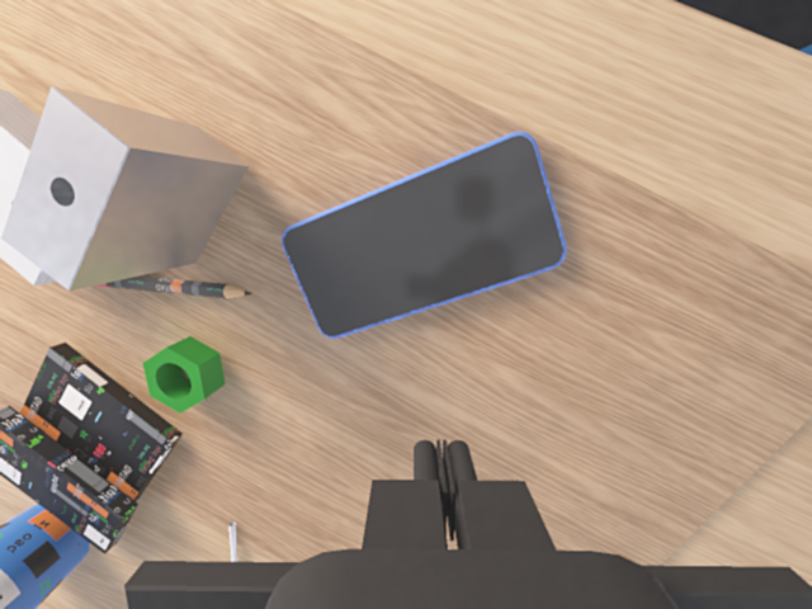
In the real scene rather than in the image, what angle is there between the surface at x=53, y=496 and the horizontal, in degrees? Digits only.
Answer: 11
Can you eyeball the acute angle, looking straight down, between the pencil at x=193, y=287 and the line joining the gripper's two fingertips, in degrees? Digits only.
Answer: 3
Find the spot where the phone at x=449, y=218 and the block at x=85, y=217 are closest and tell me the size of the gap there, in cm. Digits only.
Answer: 3.8
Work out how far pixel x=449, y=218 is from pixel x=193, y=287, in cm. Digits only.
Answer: 15.5
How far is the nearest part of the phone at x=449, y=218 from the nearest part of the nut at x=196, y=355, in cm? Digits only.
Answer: 7.4
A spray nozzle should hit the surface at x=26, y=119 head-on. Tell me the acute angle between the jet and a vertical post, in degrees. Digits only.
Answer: 90
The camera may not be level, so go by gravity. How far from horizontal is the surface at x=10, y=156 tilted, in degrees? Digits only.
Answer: 0
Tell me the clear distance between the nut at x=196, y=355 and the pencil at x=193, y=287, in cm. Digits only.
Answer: 2.9
